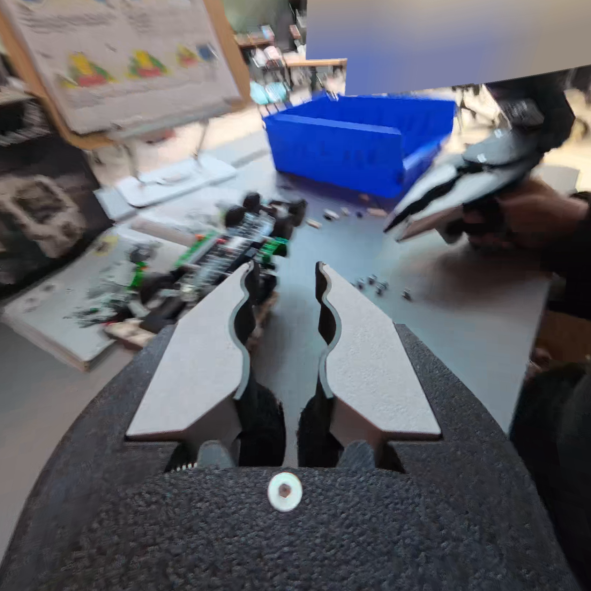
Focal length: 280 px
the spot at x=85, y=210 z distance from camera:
396 mm
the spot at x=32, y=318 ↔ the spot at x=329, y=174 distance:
482 mm
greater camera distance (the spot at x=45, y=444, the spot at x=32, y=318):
the spot at x=32, y=318
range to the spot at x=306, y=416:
217 mm
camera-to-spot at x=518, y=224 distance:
307 mm
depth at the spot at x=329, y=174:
512 mm
